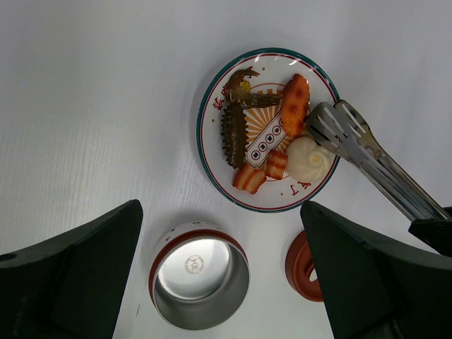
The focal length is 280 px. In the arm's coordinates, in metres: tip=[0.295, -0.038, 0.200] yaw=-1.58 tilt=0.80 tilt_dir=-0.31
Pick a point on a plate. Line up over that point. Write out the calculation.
Plate: at (277, 65)
Spot straight below the gripper: (178, 171)
Error right in the picture ~ 0.117 m
Error up in the picture ~ 0.129 m
Picture right, in the arm's axes = (cos(yaw), sin(yaw)) = (cos(-1.58), sin(-1.58)) = (-0.009, -1.000)
Picture up, in the arm's axes = (-sin(yaw), cos(yaw)) = (1.000, -0.009)
Move = error right * picture right + error up * picture up = 0.117 * (-0.009, -1.000) + 0.129 * (1.000, -0.009) = (0.128, -0.118) m
Goal = tip + move = (0.295, -0.038) + (0.128, -0.118) = (0.423, -0.156) m
Length of the move = sqrt(0.128**2 + (-0.118)**2) = 0.174 m
Already lined up (within 0.02 m)? 0.174 >= 0.02, so no
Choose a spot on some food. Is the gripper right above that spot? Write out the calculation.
Food: at (295, 92)
Spot straight below the gripper: (178, 171)
Error right in the picture ~ 0.139 m
Error up in the picture ~ 0.098 m
Picture right, in the arm's axes = (cos(yaw), sin(yaw)) = (cos(-1.58), sin(-1.58)) = (-0.009, -1.000)
Picture up, in the arm's axes = (-sin(yaw), cos(yaw)) = (1.000, -0.009)
Move = error right * picture right + error up * picture up = 0.139 * (-0.009, -1.000) + 0.098 * (1.000, -0.009) = (0.097, -0.140) m
Goal = tip + move = (0.295, -0.038) + (0.097, -0.140) = (0.392, -0.178) m
Length of the move = sqrt(0.097**2 + (-0.140)**2) = 0.170 m
Lined up (within 0.02 m)? 0.170 >= 0.02, so no
